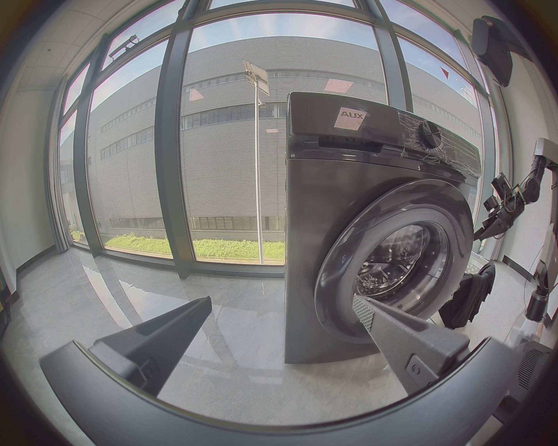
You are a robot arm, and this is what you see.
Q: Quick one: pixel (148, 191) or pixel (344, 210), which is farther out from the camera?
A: pixel (148, 191)
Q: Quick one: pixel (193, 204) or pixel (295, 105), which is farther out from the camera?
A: pixel (193, 204)
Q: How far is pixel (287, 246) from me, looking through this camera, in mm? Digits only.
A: 298
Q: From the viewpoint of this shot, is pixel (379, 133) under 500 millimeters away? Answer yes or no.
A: Yes.
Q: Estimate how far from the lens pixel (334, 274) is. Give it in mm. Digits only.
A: 274
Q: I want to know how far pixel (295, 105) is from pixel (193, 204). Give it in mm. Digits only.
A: 971
